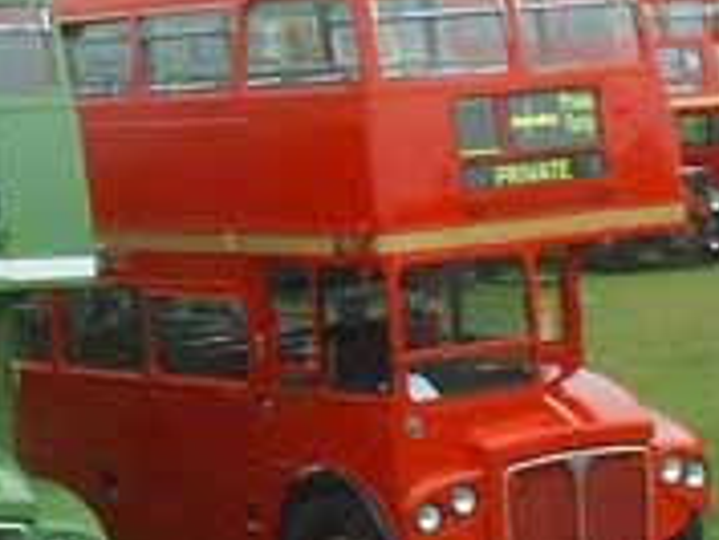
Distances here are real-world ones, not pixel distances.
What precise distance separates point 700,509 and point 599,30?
9.54ft

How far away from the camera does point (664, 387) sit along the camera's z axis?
3486cm

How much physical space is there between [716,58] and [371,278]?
3385cm

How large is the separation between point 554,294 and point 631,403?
0.80 m

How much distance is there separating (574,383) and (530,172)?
1.43 meters

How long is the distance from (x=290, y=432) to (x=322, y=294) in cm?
92

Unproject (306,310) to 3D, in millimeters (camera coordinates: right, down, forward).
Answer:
(-312, 240, 20528)

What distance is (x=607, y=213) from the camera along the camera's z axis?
20.3m

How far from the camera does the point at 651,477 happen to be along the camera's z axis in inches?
801

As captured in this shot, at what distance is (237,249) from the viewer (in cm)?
2063

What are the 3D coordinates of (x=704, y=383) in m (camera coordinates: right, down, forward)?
(3.42, 1.14, 34.97)

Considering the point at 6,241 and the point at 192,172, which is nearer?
the point at 6,241

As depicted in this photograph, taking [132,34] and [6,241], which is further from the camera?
[132,34]

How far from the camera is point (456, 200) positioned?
64.7 ft

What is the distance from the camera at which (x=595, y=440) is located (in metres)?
20.1

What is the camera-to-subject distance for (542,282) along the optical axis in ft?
66.7

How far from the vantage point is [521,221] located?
65.4ft

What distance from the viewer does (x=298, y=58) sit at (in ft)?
65.9

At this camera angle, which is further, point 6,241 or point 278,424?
point 278,424

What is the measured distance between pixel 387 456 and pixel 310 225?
1401mm

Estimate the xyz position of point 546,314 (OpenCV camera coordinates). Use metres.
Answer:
(1.09, 0.26, 20.45)
